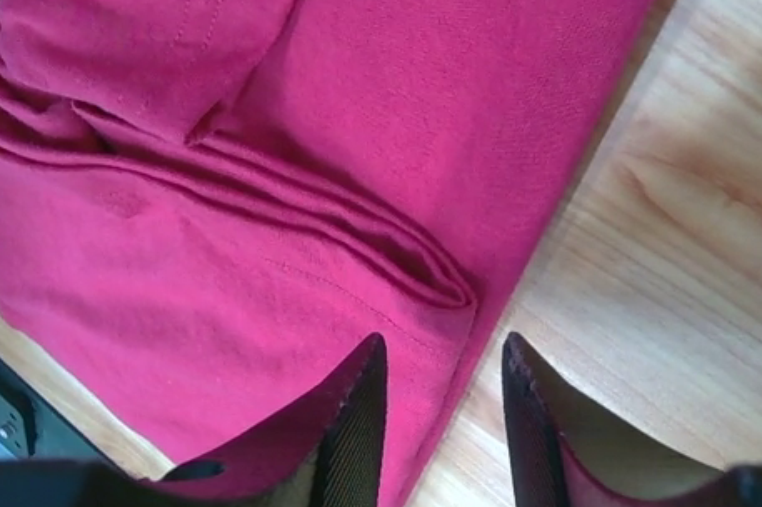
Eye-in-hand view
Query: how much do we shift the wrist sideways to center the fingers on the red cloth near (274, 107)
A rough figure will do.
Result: It comes to 0.04m to the left.
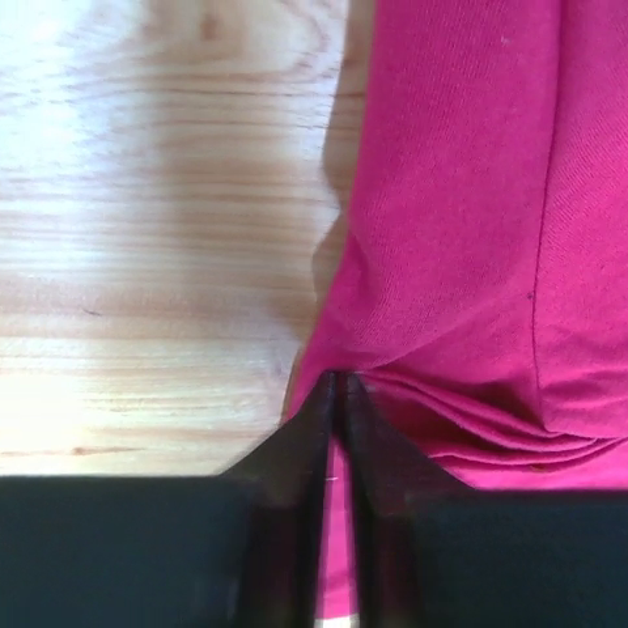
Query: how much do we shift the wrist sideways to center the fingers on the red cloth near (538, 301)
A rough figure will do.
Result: It comes to 0.05m to the right.
